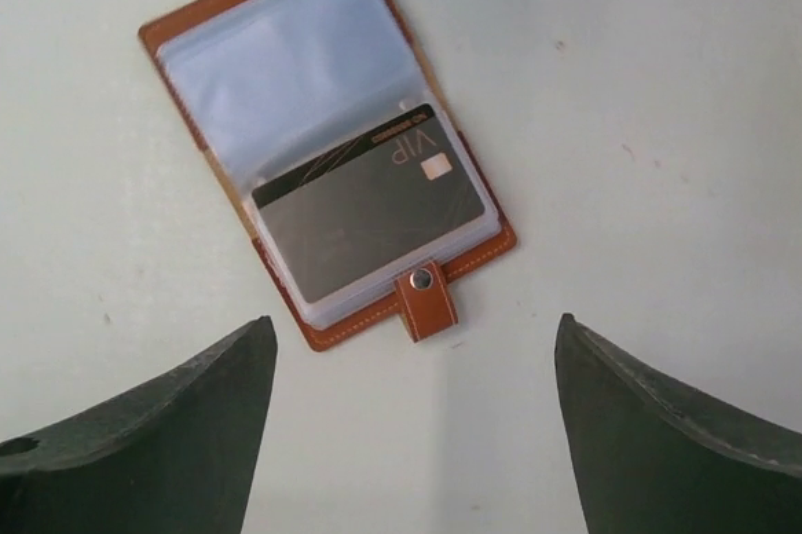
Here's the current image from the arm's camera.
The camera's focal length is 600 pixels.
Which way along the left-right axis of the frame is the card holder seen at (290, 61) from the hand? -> left
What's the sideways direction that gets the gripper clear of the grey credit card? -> right
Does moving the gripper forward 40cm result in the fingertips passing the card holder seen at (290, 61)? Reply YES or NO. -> YES
